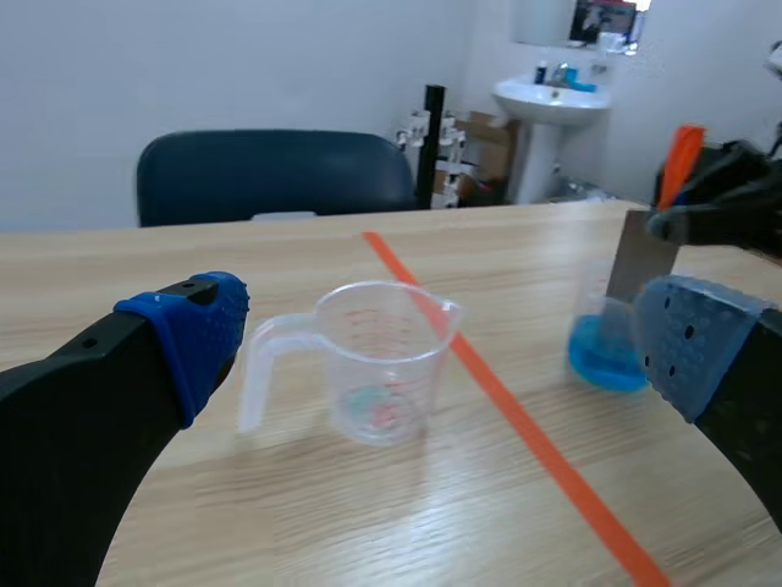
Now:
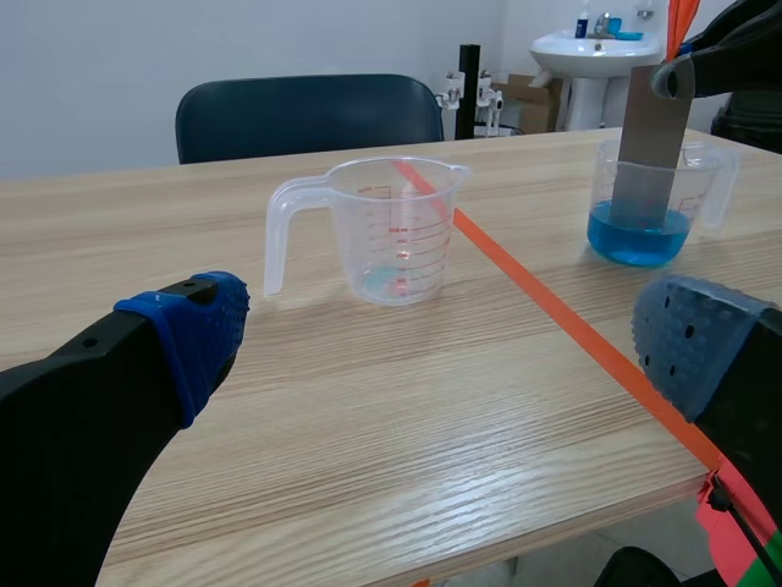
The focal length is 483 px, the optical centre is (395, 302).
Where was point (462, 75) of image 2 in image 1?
[427, 114]
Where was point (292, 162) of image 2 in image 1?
[262, 232]
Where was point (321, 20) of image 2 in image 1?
[289, 49]
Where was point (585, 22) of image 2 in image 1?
[544, 70]
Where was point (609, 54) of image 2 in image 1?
[565, 104]
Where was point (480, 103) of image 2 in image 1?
[443, 141]
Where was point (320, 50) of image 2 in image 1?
[286, 79]
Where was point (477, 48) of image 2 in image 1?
[442, 89]
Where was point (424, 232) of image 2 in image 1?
[417, 384]
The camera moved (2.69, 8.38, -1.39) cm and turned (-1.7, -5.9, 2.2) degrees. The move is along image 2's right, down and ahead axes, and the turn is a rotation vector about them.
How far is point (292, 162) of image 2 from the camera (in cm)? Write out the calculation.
In image 1: (262, 232)
Lens distortion: small
Without the rotation = (262, 232) rotated by (1.7, 5.9, -2.2) degrees = (311, 223)
Disparity in y = 223 − 162 = 61 px
Pixels from centre = 223 − 302 = -79 px
Depth = (focal length × move down − pixels from centre × move ahead) ÷ disparity = (483 × 8.38 − (-79) × (-1.39)) ÷ 61 = (4047.54 − 109.81) ÷ 61 = 3937.73 ÷ 61 = 64.6 cm
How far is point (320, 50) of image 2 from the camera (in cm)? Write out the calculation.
In image 1: (286, 79)
Lens distortion: small
Without the rotation = (286, 79) rotated by (1.7, 5.9, -2.2) degrees = (327, 69)
Disparity in y = 69 − 50 = 19 px
Pixels from centre = 69 − 302 = -233 px
Depth = (focal length × move down − pixels from centre × move ahead) ÷ disparity = (483 × 8.38 − (-233) × (-1.39)) ÷ 19 = (4047.54 − 323.87) ÷ 19 = 3723.67 ÷ 19 = 196.0 cm
